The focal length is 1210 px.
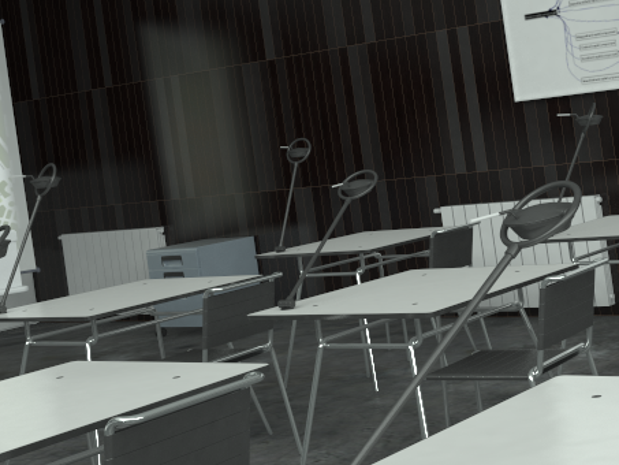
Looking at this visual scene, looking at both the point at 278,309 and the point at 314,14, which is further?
the point at 314,14

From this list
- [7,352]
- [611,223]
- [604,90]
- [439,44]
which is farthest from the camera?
[7,352]

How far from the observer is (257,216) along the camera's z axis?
8.41 m

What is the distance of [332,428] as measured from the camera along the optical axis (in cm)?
504

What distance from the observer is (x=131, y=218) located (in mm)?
9205

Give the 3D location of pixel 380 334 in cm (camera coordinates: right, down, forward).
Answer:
(42, 60, 724)

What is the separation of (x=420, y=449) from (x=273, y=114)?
6.35 m

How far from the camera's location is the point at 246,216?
27.8 ft

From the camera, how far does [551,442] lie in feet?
6.12

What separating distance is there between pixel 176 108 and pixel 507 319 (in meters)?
2.99

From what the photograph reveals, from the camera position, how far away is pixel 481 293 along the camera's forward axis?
1.79 m

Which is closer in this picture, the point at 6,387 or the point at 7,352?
the point at 6,387

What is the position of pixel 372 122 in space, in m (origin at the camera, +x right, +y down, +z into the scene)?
(0.40, -0.70, 7.66)

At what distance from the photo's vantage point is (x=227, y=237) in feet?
28.3

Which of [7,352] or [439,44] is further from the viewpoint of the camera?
[7,352]

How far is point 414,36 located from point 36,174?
379 cm

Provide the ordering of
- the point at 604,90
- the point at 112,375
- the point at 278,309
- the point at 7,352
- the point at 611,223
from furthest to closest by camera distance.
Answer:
the point at 7,352 → the point at 604,90 → the point at 611,223 → the point at 278,309 → the point at 112,375

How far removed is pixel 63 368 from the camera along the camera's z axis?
10.6 ft

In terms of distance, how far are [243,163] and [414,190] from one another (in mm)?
1428

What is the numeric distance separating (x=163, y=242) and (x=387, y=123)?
223 centimetres

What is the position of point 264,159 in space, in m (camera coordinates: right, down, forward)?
(-0.30, -0.50, 8.28)

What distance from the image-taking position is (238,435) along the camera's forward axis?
2.59 meters

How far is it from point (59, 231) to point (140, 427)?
7.57m
